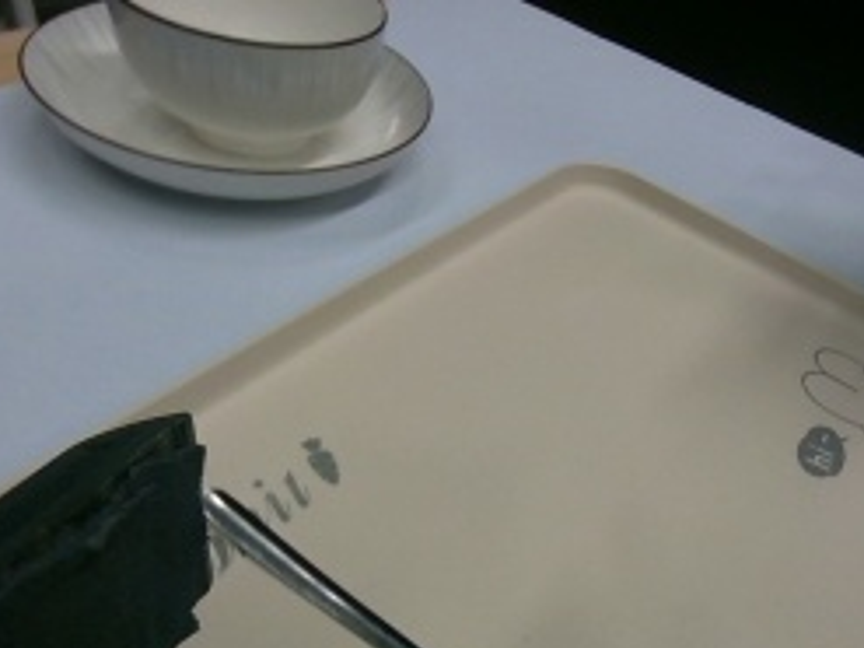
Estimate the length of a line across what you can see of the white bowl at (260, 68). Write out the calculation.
Physical span: about 9.1 cm
Edge pixels: (141, 78), (369, 78)
Apparent span = 369 - 141 = 228 px
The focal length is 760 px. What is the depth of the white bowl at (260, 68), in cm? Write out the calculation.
Depth = focal length * physical span / apparent span = 760 * 9.1 / 228 = 30.3 cm
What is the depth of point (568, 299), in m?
0.332
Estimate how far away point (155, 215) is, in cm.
31.5
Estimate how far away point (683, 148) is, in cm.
47.4
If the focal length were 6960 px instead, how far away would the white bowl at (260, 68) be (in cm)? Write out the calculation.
Depth = focal length * physical span / apparent span = 6960 * 9.1 / 228 = 277.8 cm
